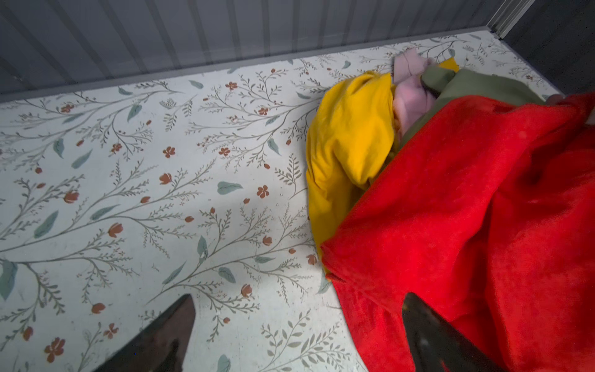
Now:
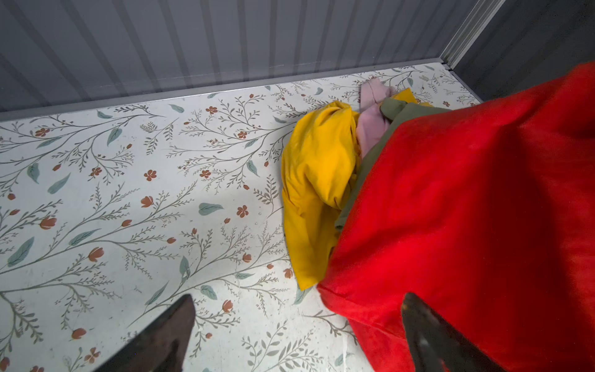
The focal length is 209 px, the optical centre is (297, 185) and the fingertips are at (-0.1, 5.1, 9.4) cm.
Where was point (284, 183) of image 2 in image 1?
[309, 163]
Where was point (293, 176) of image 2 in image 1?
[319, 155]
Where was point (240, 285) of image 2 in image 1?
[260, 269]
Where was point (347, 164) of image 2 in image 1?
[385, 138]
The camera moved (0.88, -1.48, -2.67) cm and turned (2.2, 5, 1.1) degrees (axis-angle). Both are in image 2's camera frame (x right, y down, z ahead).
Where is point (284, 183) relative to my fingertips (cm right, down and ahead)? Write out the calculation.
Same point in image 1: (309, 163)
Lens distortion: small, but non-square pixels can throw off triangulation
Estimated depth ≈ 30.0 cm
Right of the camera = (x - centre x) · depth / focal length = (284 - 297) · 30.0 / 209 = -1.9 cm
Down from the camera = (y - centre y) · depth / focal length = (183 - 185) · 30.0 / 209 = -0.3 cm
From the fingertips = (right, down, depth) - fingertips = (-1.9, -0.3, 30.0) - (-0.1, 5.1, 9.4) = (-1.8, -5.4, 20.6) cm
Between the fingers? no
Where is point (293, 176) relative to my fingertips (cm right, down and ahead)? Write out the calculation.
Same point in image 1: (319, 155)
Lens distortion: small, but non-square pixels can throw off triangulation
Estimated depth ≈ 27.5 cm
Right of the camera = (x - centre x) · depth / focal length = (293 - 297) · 27.5 / 209 = -0.5 cm
Down from the camera = (y - centre y) · depth / focal length = (176 - 185) · 27.5 / 209 = -1.2 cm
From the fingertips = (right, down, depth) - fingertips = (-0.5, -1.2, 27.5) - (-0.1, 5.1, 9.4) = (-0.4, -6.3, 18.1) cm
Between the fingers? no
